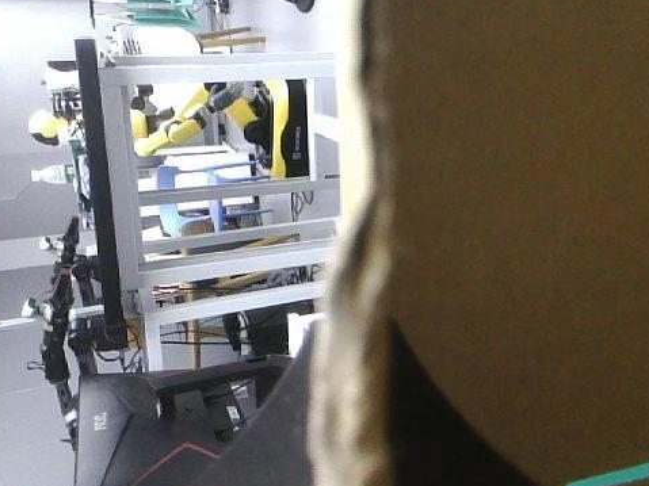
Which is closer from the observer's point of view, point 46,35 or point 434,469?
point 434,469

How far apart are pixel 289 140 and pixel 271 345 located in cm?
189.3

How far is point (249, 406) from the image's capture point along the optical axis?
7.429 ft

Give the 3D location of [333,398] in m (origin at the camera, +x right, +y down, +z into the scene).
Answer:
(0.001, 0.020, 0.090)

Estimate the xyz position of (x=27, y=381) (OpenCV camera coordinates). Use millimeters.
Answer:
(-1726, 798, 4088)

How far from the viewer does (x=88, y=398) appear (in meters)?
2.113

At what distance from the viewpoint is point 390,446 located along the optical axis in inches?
3.14

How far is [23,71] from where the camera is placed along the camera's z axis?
14.651 ft

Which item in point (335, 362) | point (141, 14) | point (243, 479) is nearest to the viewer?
point (243, 479)

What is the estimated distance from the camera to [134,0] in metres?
3.928

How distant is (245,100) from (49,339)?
10.790ft

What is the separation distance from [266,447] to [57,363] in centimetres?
207.4

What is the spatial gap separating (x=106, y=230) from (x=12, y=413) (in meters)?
2.417

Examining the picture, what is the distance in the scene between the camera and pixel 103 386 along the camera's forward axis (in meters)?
2.206

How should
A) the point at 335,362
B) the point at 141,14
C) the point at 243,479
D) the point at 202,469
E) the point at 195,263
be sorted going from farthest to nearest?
the point at 141,14
the point at 195,263
the point at 202,469
the point at 335,362
the point at 243,479

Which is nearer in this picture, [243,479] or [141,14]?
[243,479]

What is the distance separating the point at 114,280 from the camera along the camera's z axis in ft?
6.740

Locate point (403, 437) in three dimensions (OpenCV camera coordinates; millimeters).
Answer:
(9, 23, 80)

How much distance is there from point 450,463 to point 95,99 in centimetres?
196.8

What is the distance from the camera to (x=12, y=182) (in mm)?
4716

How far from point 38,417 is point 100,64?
8.816ft

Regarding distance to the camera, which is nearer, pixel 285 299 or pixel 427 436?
pixel 427 436

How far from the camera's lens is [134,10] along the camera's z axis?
3.954 metres
